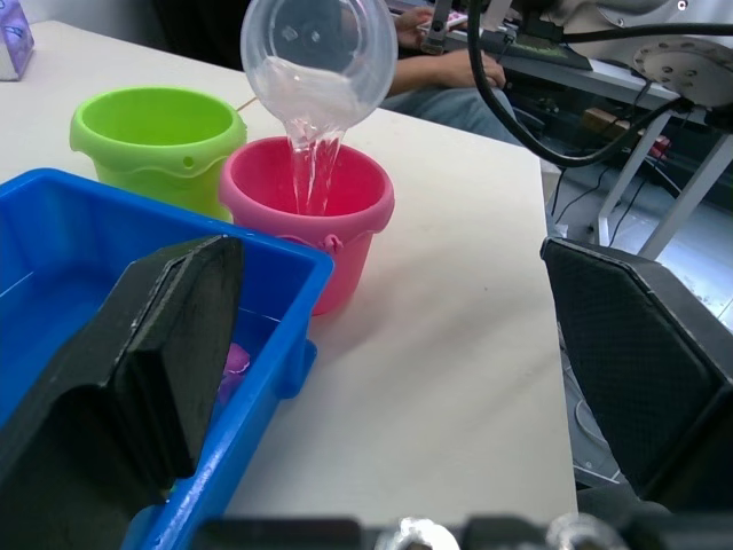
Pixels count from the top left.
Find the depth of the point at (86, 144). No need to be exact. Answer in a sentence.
In camera coordinates, the point at (86, 144) has a depth of 28 cm.
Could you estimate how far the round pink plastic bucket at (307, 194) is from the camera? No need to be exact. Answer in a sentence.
From the viewpoint of this photo, the round pink plastic bucket at (307, 194) is 30 cm away.
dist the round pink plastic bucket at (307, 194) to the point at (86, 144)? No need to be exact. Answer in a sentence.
Measured point to point, the round pink plastic bucket at (307, 194) and the point at (86, 144) are 14 cm apart.
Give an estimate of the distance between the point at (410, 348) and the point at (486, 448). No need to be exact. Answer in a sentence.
Measured in 3D, the distance from the point at (410, 348) to the point at (486, 448) is 9 cm.
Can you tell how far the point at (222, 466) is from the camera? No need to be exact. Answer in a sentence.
Looking through the camera, the point at (222, 466) is about 16 cm away.
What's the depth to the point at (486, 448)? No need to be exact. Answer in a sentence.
The point at (486, 448) appears at a camera distance of 27 cm.
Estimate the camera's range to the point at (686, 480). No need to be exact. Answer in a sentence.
The camera sees the point at (686, 480) at a depth of 6 cm.
